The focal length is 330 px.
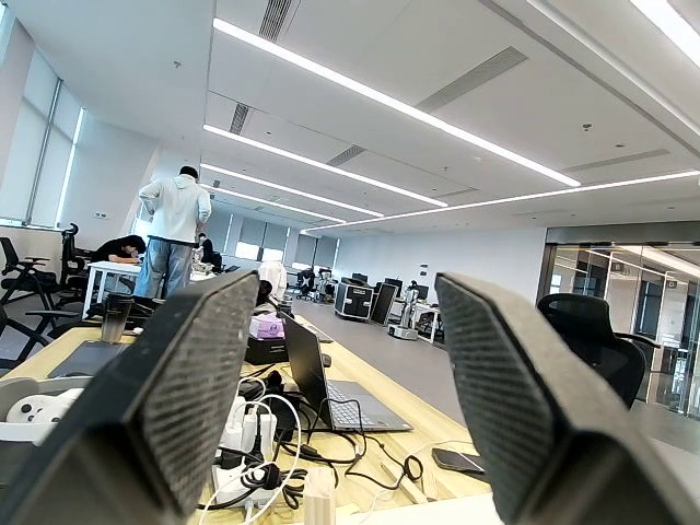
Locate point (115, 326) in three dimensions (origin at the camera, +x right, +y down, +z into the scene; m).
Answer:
(-0.826, 0.201, 1.185)

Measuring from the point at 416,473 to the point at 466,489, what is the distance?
0.102 meters

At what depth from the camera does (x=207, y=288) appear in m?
0.075

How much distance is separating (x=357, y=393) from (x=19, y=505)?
3.690 feet

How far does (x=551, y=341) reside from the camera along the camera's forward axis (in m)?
0.060

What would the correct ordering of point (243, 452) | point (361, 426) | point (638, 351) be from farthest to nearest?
point (638, 351), point (361, 426), point (243, 452)

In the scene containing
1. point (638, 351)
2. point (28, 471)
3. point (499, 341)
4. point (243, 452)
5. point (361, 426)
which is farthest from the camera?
point (638, 351)

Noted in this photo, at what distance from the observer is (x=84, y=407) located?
0.161 ft

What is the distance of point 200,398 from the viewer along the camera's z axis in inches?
2.64

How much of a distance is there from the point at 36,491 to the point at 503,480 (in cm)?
7.3

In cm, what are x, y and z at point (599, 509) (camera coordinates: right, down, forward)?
(3.5, 3.3, 4.6)

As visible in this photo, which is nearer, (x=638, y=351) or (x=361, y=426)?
(x=361, y=426)

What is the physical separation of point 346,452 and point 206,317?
2.504ft

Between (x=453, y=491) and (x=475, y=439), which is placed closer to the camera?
(x=475, y=439)

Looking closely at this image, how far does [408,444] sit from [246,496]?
431mm

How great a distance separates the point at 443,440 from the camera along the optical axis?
0.870 m

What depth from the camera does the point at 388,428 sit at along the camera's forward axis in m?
0.869

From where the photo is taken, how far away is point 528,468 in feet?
0.181

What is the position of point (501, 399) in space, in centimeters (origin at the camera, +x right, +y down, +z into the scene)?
(2.9, 2.5, 6.3)

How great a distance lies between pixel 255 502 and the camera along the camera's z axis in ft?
1.680

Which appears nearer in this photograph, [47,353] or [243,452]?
[243,452]

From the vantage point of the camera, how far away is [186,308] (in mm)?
66
